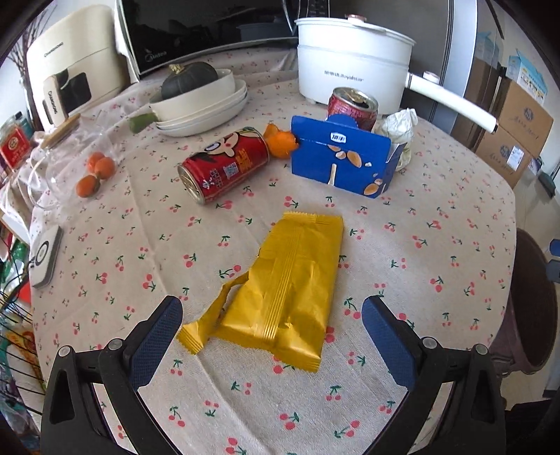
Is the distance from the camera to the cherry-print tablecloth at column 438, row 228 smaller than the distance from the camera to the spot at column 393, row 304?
No.
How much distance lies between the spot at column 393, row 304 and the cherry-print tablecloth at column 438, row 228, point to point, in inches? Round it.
4 in.
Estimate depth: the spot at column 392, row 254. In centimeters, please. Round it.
16 cm.
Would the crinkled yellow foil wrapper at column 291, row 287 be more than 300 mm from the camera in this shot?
No.
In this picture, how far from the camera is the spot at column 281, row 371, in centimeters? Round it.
12 cm.
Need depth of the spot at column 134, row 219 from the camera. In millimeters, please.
201 mm.
